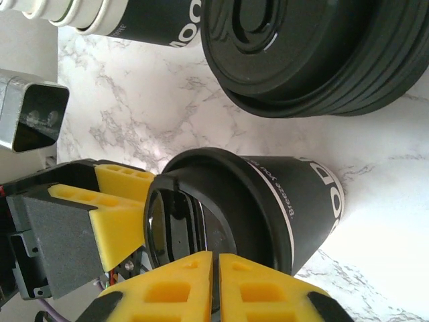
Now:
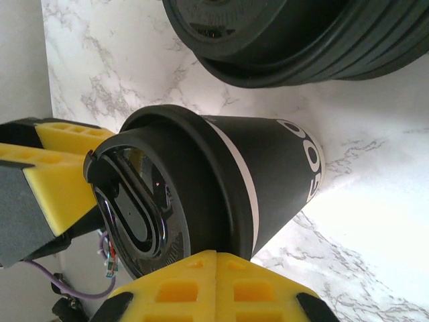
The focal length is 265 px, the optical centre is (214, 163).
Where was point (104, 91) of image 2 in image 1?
[115, 123]
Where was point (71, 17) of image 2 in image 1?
[87, 58]
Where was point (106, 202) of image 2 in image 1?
moved
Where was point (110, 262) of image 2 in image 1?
hidden
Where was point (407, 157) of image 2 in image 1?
[394, 179]
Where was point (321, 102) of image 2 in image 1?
[319, 134]
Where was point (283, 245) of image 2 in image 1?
hidden
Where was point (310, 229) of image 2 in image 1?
hidden
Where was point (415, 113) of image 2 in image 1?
[398, 142]
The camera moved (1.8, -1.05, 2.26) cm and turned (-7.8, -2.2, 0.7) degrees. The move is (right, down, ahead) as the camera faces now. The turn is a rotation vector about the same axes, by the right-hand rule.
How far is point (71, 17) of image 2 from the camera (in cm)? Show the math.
Same point in image 1: (87, 58)
Lens distortion: small
Corrected for the turn = (87, 58) rotated by (7.8, 2.2, -0.7) degrees = (90, 18)
Parallax in x = 90 − 71 = 19 px
Pixels from centre = 90 − 214 = -124 px
Depth = (focal length × move right − pixels from centre × move ahead) / parallax = (265 × 1.8 − (-124) × 2.26) / 19 = (477 − (-280.24)) / 19 = 757.24 / 19 = 39.9 cm
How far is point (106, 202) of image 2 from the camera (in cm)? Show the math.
Same point in image 1: it moved, so can't triangulate
Depth by eye ≈ 12.7 cm
